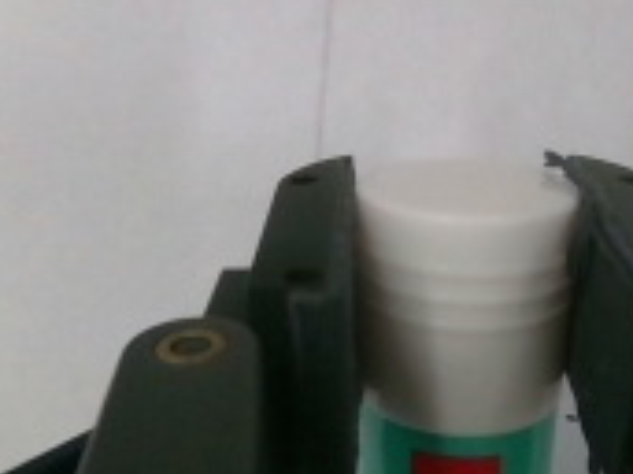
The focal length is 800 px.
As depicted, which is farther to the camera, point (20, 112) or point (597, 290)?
point (20, 112)

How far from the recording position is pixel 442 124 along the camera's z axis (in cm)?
16.4

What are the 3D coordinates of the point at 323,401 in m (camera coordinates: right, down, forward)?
(0.001, 0.017, 0.080)

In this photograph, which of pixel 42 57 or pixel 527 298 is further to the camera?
pixel 42 57

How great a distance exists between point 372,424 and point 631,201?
1.69 inches

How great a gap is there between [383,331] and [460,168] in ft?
0.090

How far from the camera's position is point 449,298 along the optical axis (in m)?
0.093

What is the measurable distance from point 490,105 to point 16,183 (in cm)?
10.4

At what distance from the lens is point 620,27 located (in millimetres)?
157

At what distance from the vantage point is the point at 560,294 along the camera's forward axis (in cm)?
9.6

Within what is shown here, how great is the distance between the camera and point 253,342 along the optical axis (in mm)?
79

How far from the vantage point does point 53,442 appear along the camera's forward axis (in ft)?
0.579

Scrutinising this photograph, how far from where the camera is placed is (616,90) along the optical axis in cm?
15.6

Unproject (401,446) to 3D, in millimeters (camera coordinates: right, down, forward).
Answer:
(11, 26, 99)

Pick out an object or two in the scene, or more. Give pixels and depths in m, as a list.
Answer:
- glue stick [457, 416]: 0.095 m

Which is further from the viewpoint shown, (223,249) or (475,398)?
(223,249)

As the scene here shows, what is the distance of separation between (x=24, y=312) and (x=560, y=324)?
0.126 m

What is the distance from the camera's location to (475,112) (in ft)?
0.533
